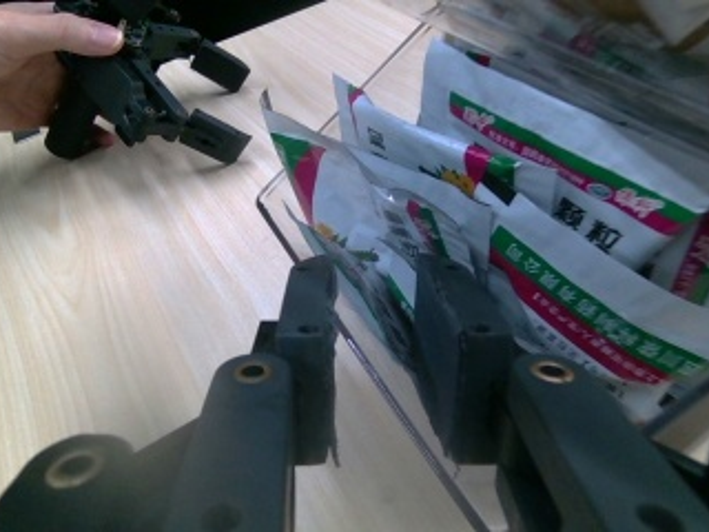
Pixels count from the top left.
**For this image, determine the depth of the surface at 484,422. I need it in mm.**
Estimated at 80 millimeters.

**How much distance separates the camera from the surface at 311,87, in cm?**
The depth is 36.7 centimeters.

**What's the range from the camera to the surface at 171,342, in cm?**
Depth: 22.6 centimeters.

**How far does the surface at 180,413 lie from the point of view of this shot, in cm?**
Its depth is about 20.1 centimeters.

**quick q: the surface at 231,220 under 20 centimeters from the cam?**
No.

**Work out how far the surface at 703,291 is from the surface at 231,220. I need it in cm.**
Looks like 22.6 centimeters.

